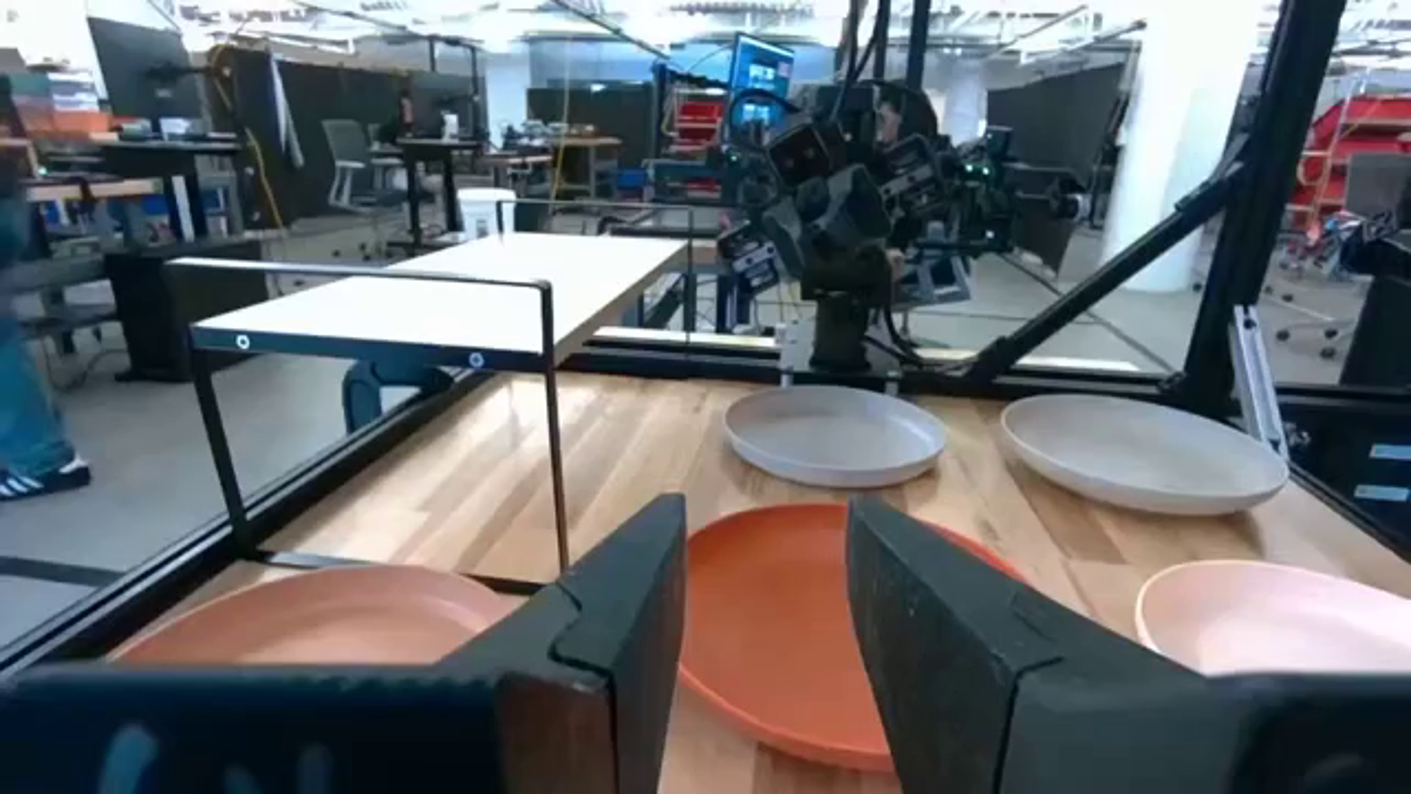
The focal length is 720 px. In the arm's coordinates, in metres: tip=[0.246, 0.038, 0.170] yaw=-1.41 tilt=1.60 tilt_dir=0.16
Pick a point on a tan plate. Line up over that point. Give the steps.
Tan plate: at (380, 614)
Where the gripper would land: below the image
Error right in the image ~ -0.187 m
Error up in the image ~ 0.230 m
Image right, in the arm's axes = (cos(yaw), sin(yaw)) = (cos(-1.41), sin(-1.41)) = (0.160, -0.987)
Image up, in the arm's axes = (-sin(yaw), cos(yaw)) = (0.987, 0.160)
Move = error right * image right + error up * image up = -0.187 * (0.160, -0.987) + 0.230 * (0.987, 0.160) = (0.197, 0.221) m
Goal = tip + move = (0.246, 0.038) + (0.197, 0.221) = (0.443, 0.259) m
Distance to move = sqrt(0.197**2 + 0.221**2) = 0.296 m
Lined up before moving (within 0.02 m)? 0.296 >= 0.02, so no
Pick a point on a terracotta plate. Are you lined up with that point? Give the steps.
Terracotta plate: at (772, 658)
Where the gripper would land: below the image
Error right in the image ~ 0.022 m
Error up in the image ~ 0.194 m
Image right, in the arm's axes = (cos(yaw), sin(yaw)) = (cos(-1.41), sin(-1.41)) = (0.160, -0.987)
Image up, in the arm's axes = (-sin(yaw), cos(yaw)) = (0.987, 0.160)
Move = error right * image right + error up * image up = 0.022 * (0.160, -0.987) + 0.194 * (0.987, 0.160) = (0.195, 0.009) m
Goal = tip + move = (0.246, 0.038) + (0.195, 0.009) = (0.441, 0.047) m
Distance to move = sqrt(0.195**2 + 0.009**2) = 0.195 m
Lined up (within 0.02 m)? 0.195 >= 0.02, so no
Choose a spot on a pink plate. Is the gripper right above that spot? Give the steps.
Pink plate: at (1237, 616)
Where the gripper would land: below the image
Error right in the image ~ 0.287 m
Error up in the image ~ 0.242 m
Image right, in the arm's axes = (cos(yaw), sin(yaw)) = (cos(-1.41), sin(-1.41)) = (0.160, -0.987)
Image up, in the arm's axes = (-sin(yaw), cos(yaw)) = (0.987, 0.160)
Move = error right * image right + error up * image up = 0.287 * (0.160, -0.987) + 0.242 * (0.987, 0.160) = (0.285, -0.245) m
Goal = tip + move = (0.246, 0.038) + (0.285, -0.245) = (0.531, -0.207) m
Distance to move = sqrt(0.285**2 + (-0.245)**2) = 0.376 m
Lined up (within 0.02 m)? 0.376 >= 0.02, so no
